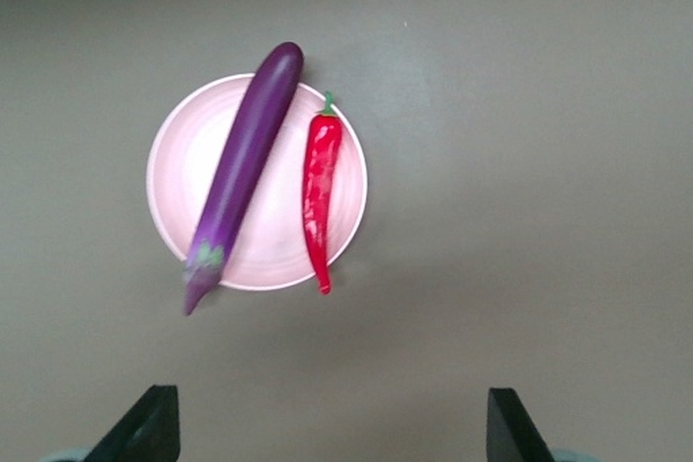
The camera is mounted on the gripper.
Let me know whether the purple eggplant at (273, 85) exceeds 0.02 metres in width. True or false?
True
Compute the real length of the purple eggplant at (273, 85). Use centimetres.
24.9 centimetres
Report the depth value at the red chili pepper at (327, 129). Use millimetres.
466 millimetres
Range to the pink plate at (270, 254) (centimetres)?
49.9 centimetres
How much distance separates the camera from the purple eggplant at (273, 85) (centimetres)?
44.5 centimetres
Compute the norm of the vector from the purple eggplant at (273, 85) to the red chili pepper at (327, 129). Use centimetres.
6.0 centimetres
